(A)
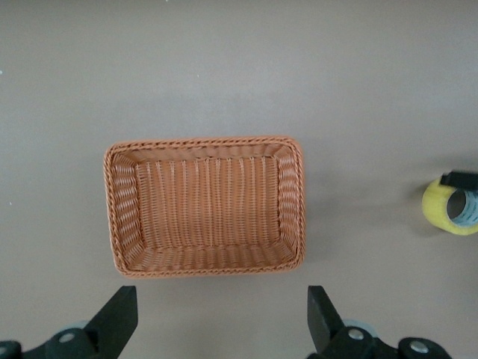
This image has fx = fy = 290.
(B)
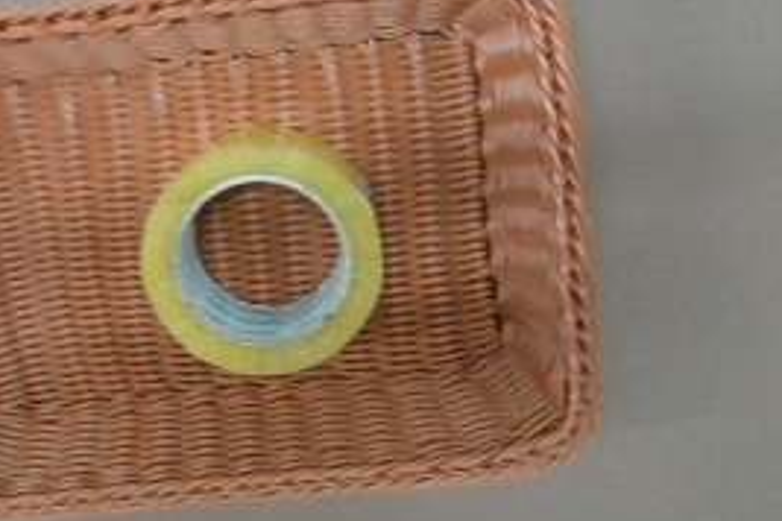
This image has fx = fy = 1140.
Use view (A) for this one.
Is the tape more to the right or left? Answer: right
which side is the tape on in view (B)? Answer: left
